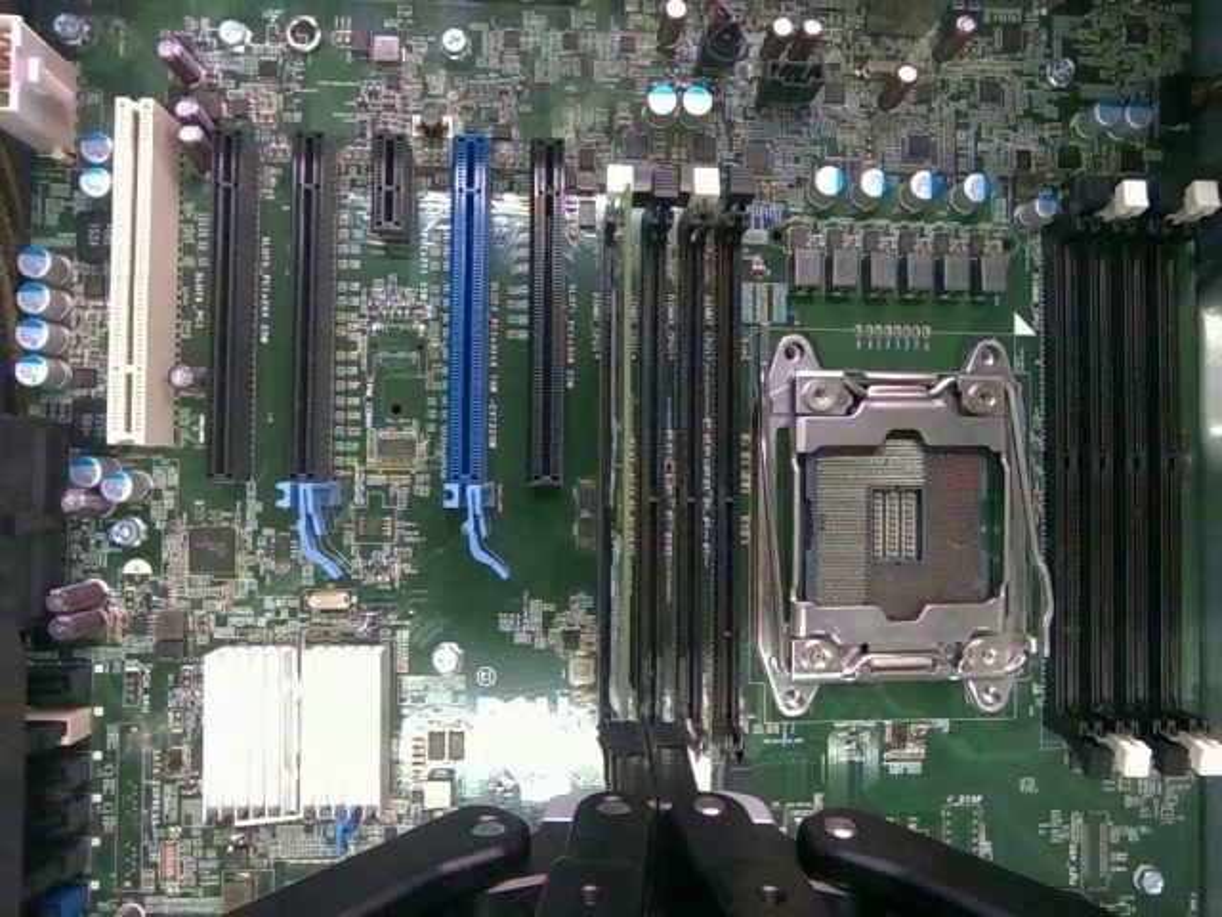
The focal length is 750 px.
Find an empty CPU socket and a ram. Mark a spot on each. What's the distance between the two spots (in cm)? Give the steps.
Empty CPU socket: pixel (900, 507), depth ≈ 20.6 cm
Ram: pixel (623, 459), depth ≈ 20.2 cm
Difference in the image plane ≈ 7.7 cm
Depth difference = 20.6 − 20.2 = 0.4 cm
Straight-line distance = √(difference in the image plane² + depth difference²) = √(7.7² + 0.4²) = 7.7 cm
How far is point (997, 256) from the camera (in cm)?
20.6
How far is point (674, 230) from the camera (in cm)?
20.3
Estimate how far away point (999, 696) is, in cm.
20.8
